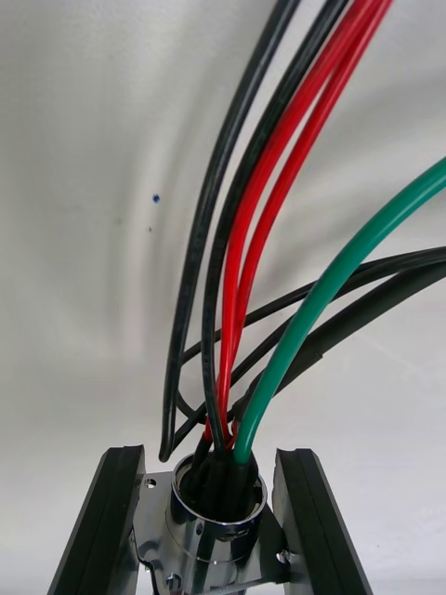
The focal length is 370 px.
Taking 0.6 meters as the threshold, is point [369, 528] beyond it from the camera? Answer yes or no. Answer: no
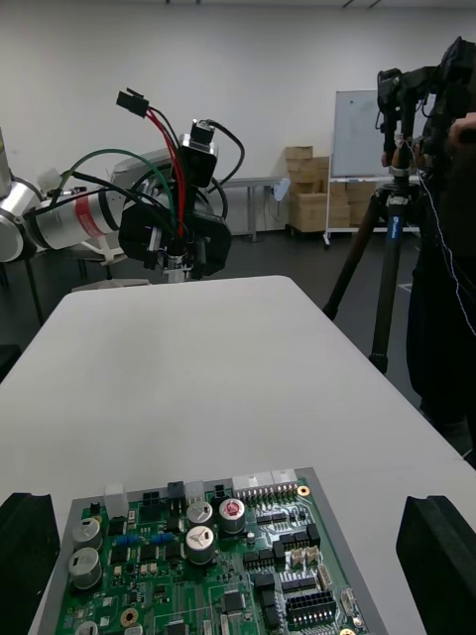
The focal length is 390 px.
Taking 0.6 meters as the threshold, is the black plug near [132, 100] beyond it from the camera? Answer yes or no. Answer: no
